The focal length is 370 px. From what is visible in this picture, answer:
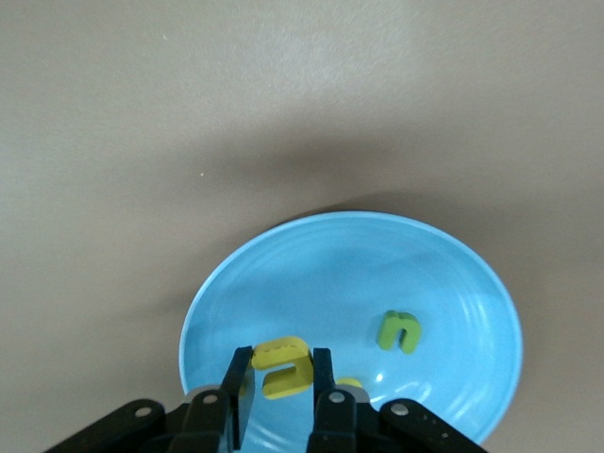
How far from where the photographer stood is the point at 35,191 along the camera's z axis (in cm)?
19.9

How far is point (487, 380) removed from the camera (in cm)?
21.9

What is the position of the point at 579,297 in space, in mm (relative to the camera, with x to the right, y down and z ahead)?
(167, 41, 221)

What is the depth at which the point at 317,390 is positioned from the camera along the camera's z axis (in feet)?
0.413

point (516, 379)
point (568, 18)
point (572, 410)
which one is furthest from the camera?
point (572, 410)

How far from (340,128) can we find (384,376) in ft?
0.507

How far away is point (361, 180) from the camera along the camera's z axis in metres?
0.198

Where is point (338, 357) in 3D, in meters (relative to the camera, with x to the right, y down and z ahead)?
(0.021, 0.079, 0.228)

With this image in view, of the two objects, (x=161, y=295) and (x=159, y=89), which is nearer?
(x=159, y=89)

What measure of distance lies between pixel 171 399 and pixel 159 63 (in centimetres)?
20.8

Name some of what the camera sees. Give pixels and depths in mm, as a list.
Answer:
- yellow letter (283, 374): 152 mm
- blue plate (358, 274): 210 mm

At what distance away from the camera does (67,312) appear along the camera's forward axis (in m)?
0.224

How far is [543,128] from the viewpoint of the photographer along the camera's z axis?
0.189 m

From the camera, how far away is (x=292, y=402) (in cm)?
23.7

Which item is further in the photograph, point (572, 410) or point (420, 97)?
point (572, 410)

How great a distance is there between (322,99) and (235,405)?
0.143 m

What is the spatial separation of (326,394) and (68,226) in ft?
0.573

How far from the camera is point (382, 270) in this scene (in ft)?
0.687
